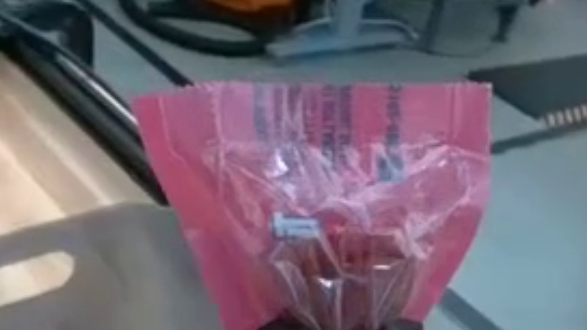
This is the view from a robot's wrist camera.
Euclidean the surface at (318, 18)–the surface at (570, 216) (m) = 1.5
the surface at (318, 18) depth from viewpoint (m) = 3.2
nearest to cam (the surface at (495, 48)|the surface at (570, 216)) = surface at (570, 216)
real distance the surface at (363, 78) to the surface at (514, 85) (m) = 0.7
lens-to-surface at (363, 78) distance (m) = 2.8
